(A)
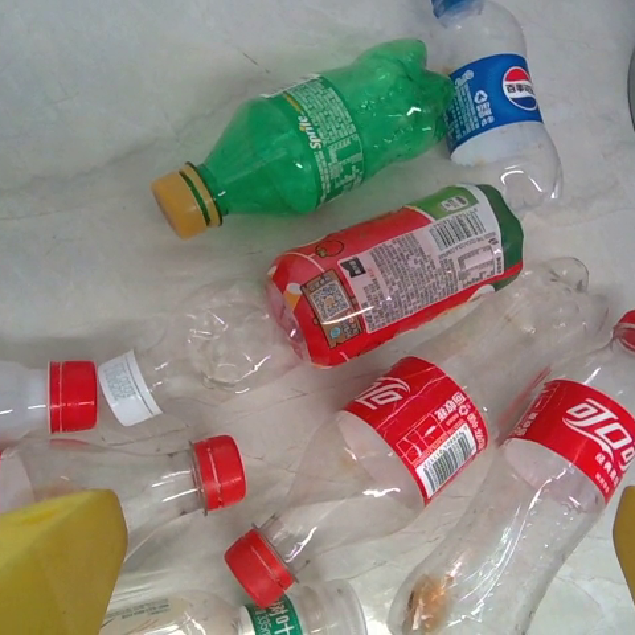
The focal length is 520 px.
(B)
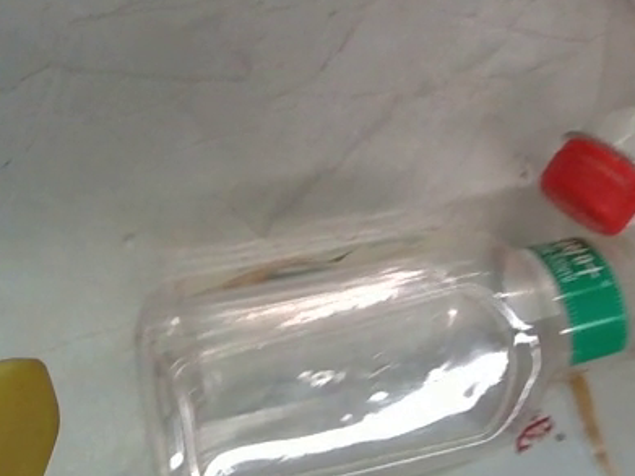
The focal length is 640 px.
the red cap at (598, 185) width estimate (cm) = 2.9
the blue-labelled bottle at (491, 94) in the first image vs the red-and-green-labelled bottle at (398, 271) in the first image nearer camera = red-and-green-labelled bottle
